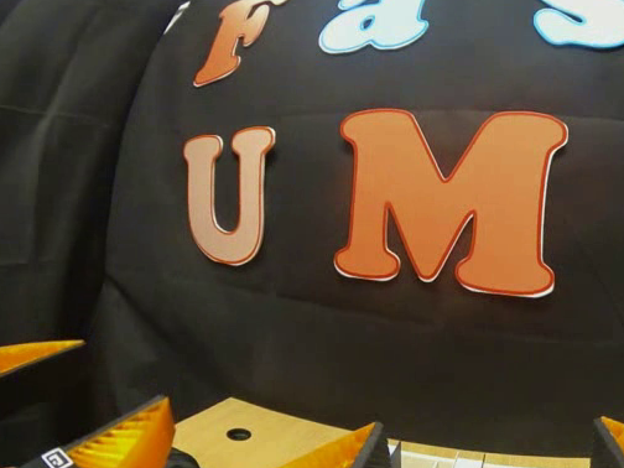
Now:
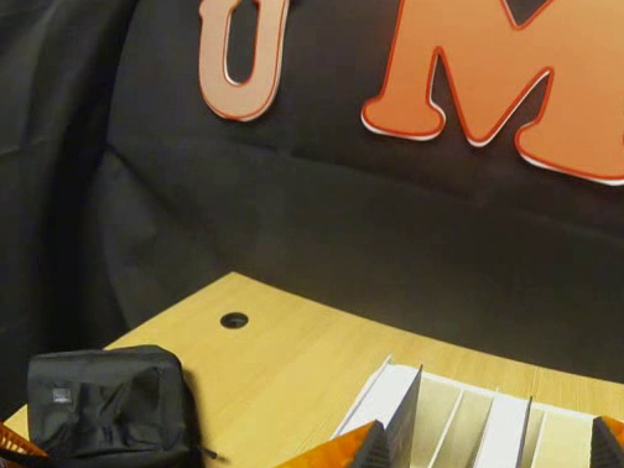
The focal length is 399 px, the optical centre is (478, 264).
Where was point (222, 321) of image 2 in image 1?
[227, 434]
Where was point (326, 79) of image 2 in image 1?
[300, 231]
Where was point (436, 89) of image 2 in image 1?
[389, 238]
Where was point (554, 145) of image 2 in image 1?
[485, 274]
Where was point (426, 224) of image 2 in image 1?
[396, 347]
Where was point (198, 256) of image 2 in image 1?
[198, 384]
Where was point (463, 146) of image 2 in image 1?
[416, 283]
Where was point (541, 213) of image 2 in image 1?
[486, 327]
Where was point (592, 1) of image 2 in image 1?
[498, 147]
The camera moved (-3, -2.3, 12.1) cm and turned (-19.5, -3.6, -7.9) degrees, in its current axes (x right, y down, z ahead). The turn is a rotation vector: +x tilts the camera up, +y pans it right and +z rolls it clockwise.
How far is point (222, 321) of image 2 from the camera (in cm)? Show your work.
In image 1: (227, 434)
Lens distortion: too large to triangulate
Depth ≈ 60.6 cm
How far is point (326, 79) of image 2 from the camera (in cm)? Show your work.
In image 1: (300, 231)
Lens distortion: too large to triangulate
Depth ≈ 47.7 cm
